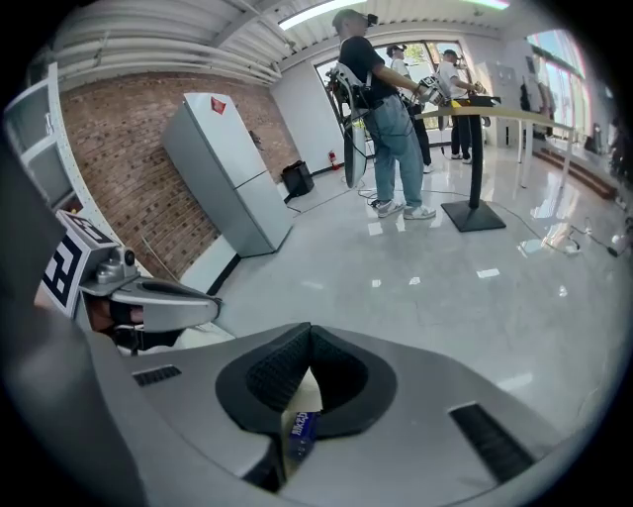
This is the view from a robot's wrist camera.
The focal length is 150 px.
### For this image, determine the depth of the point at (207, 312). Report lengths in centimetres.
roughly 12.6 cm

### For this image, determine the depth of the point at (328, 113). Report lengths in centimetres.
roughly 260.4 cm

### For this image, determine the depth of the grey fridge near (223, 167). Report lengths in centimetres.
roughly 88.9 cm

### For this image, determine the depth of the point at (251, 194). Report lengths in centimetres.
roughly 112.9 cm

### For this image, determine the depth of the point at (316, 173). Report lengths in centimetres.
roughly 357.8 cm

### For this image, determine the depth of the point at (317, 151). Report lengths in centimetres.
roughly 319.1 cm

